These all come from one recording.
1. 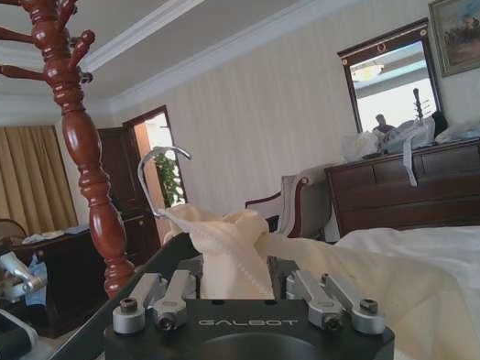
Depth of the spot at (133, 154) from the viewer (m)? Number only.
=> 5.27
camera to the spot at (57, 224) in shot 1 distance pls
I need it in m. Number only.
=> 4.90
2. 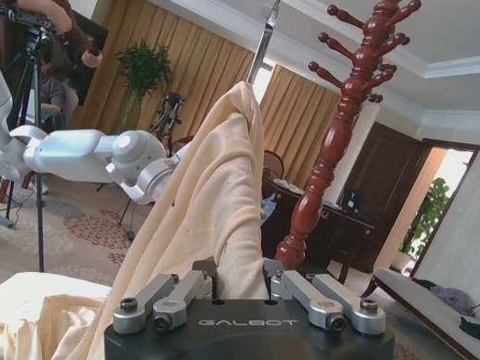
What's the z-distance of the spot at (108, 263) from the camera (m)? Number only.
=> 2.26
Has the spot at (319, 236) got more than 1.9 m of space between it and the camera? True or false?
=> true
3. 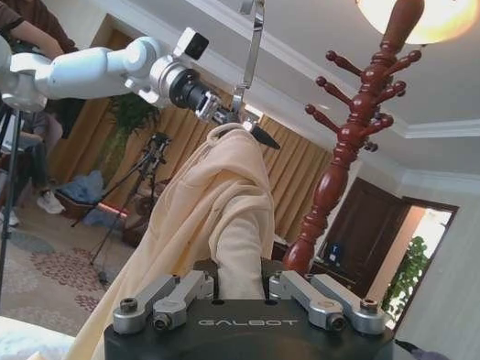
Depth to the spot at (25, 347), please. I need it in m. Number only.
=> 0.62
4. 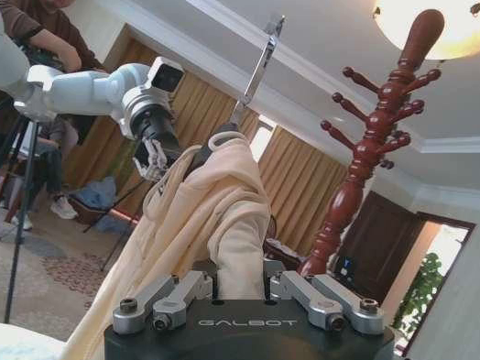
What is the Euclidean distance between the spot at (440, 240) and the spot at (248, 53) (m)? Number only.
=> 3.40
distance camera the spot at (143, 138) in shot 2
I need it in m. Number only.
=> 0.61
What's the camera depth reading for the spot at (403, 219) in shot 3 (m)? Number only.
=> 5.17
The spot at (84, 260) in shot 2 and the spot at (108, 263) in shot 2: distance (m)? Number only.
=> 0.17
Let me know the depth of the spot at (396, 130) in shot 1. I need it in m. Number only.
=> 3.03
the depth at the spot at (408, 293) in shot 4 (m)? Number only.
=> 4.96
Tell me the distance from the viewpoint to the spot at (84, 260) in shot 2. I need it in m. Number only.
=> 2.14
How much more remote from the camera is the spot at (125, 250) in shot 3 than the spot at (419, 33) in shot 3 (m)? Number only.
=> 1.68
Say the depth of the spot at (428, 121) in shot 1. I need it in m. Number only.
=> 2.82
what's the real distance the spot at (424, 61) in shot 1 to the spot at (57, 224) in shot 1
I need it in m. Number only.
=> 4.78
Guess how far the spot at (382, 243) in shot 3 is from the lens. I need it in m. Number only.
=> 5.14
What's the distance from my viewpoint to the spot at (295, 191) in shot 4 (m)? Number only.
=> 5.49
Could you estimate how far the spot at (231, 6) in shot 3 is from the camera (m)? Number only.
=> 3.41
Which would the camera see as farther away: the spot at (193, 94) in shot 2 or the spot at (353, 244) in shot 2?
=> spot at (193, 94) in shot 2
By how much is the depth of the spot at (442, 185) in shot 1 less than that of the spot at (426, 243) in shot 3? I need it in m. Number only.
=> 1.97
